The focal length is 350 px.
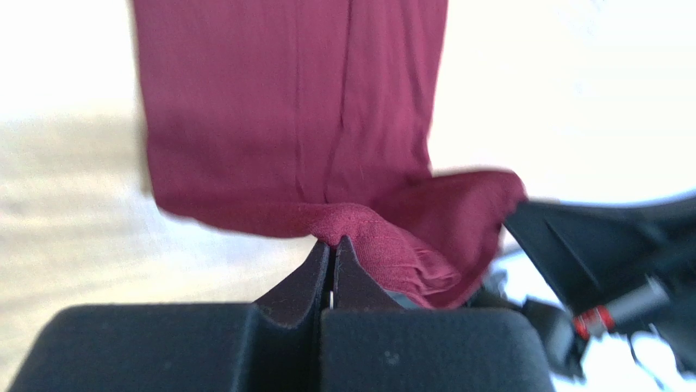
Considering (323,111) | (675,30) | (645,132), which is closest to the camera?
(323,111)

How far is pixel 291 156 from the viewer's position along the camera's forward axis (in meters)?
0.27

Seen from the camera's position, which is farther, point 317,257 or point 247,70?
point 247,70

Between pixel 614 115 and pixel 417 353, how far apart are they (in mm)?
759

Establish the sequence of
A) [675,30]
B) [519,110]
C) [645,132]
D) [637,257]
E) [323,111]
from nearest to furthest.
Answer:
[637,257], [323,111], [519,110], [675,30], [645,132]

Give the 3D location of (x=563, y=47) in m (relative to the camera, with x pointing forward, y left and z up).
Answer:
(0.508, -0.310, 0.223)

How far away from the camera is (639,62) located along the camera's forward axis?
570 mm

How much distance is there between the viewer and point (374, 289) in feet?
0.29

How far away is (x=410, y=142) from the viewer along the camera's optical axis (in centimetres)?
34.2

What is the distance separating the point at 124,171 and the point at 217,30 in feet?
0.32

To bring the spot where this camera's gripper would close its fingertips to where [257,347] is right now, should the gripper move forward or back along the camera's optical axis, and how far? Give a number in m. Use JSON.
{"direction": "back", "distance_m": 0.110}

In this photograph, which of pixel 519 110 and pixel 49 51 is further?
pixel 519 110

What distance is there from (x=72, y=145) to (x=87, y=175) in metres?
0.02

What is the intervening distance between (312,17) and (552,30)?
39.6 cm

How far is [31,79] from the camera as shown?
164 millimetres

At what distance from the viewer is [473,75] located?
0.39 meters

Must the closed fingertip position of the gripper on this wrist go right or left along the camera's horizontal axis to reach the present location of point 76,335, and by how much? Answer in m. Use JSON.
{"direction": "left", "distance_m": 0.019}

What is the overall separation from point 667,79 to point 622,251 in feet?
1.93

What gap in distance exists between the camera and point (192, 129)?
0.699 ft

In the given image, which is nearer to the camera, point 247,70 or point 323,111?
point 247,70

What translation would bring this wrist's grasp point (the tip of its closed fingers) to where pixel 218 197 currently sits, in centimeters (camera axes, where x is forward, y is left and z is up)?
(8.5, 8.1, 2.1)

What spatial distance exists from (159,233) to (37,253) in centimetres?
5.7

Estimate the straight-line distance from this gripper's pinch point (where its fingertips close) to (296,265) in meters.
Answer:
0.15

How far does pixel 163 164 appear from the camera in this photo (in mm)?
208

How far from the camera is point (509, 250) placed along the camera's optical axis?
1.813ft

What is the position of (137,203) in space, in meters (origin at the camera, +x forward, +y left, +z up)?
(0.205, 0.124, -0.002)

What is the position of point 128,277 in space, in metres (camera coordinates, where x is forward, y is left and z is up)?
(0.211, 0.133, -0.046)
